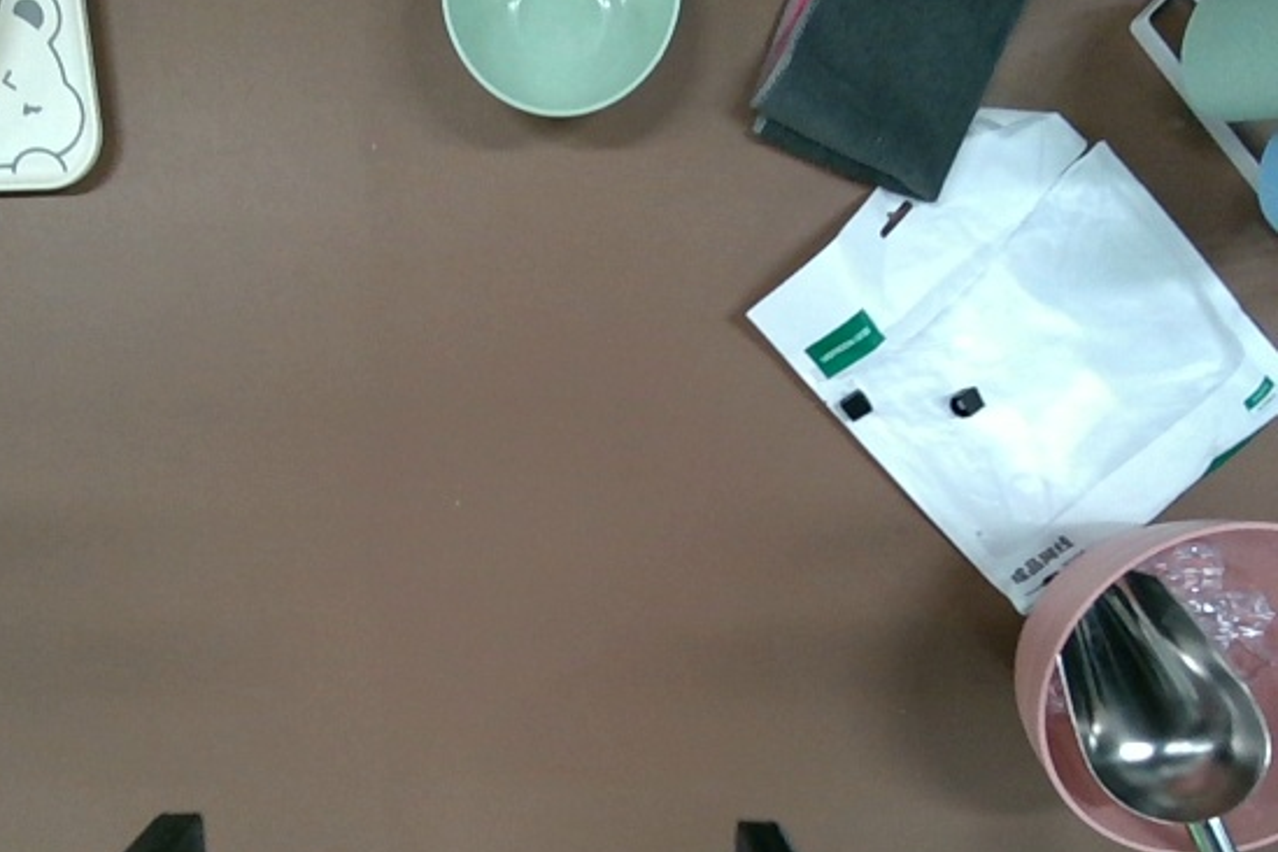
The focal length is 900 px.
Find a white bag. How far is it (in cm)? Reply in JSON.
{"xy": [1041, 289], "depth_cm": 52.3}
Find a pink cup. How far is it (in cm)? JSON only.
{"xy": [1120, 822], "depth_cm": 51.5}
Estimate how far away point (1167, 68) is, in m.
0.50
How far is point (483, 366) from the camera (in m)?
0.54
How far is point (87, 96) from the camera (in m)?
0.51
